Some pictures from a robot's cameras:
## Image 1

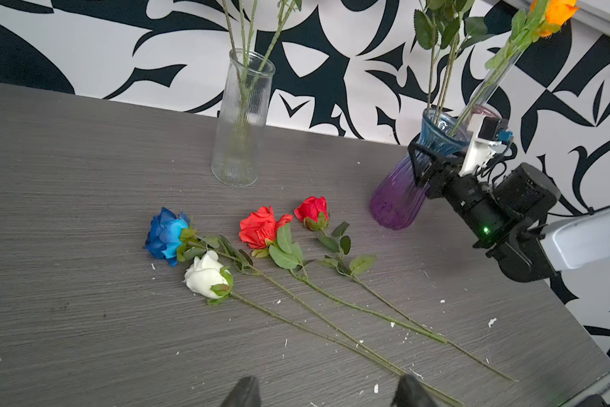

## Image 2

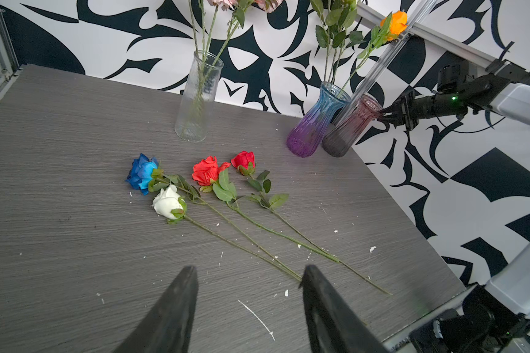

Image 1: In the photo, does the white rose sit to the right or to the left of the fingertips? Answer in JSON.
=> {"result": "left"}
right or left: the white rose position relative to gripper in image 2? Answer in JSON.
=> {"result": "left"}
